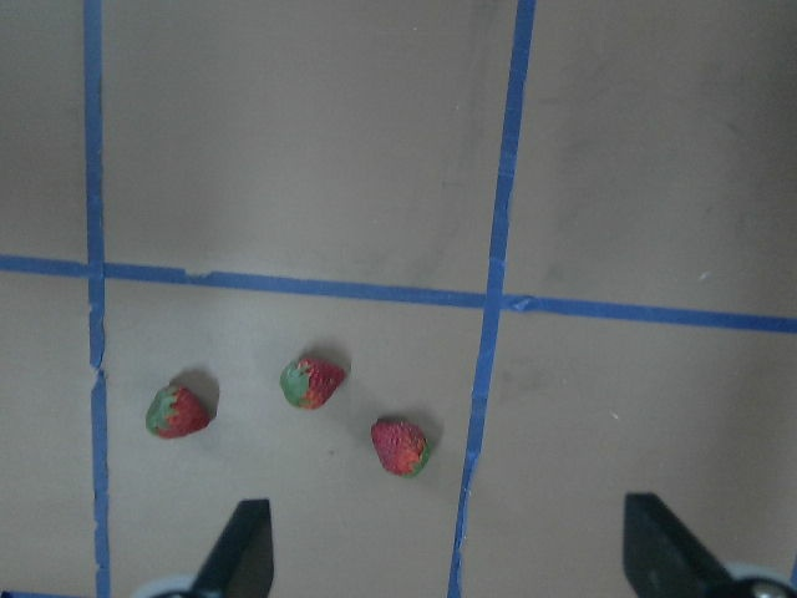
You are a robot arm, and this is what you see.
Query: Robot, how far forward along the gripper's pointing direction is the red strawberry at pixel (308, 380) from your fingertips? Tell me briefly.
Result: The red strawberry at pixel (308, 380): 176 mm.
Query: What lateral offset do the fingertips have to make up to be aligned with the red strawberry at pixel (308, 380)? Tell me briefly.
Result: 68 mm left.
